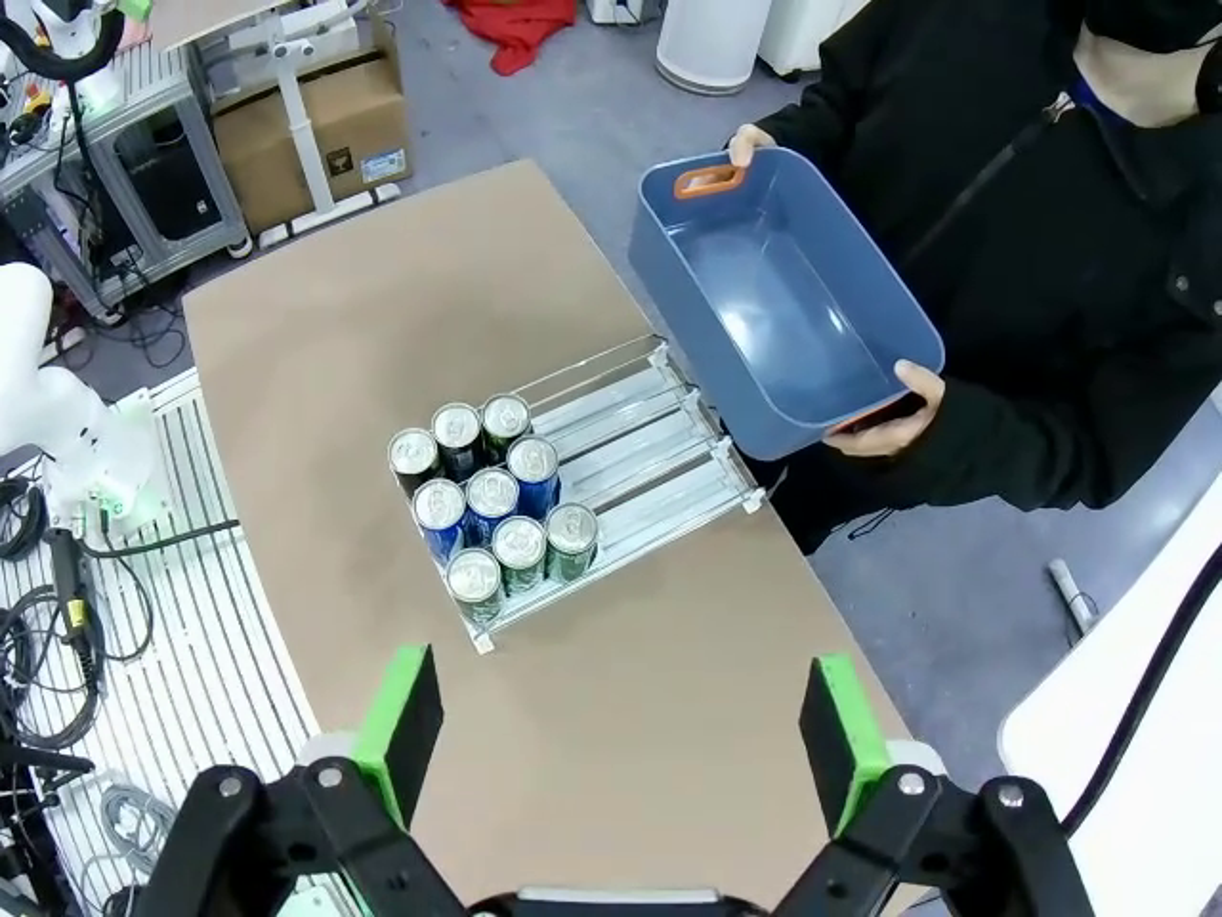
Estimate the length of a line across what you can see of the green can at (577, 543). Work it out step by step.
Real size ≈ 4.5 cm
Opposite edges: (548, 543), (596, 543)
Apparent size = 596 - 548 = 48 px
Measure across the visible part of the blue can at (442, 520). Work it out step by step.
Real size ≈ 4.6 cm
Opposite edges: (421, 528), (466, 513)
Apparent size = √((466 - 421)² + (528 - 513)²) = 47 px
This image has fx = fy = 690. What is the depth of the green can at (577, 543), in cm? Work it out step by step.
Distance from the camera = focal length × real size / apparent size = 690 × 4.5 / 48 = 64.7 cm
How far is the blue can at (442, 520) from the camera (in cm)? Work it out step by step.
Distance from the camera = focal length × real size / apparent size = 690 × 4.6 / 47 = 67.5 cm
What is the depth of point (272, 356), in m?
0.85
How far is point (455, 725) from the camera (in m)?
0.70
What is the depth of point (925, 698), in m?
1.66
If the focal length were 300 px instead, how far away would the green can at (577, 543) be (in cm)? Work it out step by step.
Distance from the camera = focal length × real size / apparent size = 300 × 4.5 / 48 = 28.1 cm
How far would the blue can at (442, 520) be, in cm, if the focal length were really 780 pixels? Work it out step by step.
Distance from the camera = focal length × real size / apparent size = 780 × 4.6 / 47 = 76.3 cm
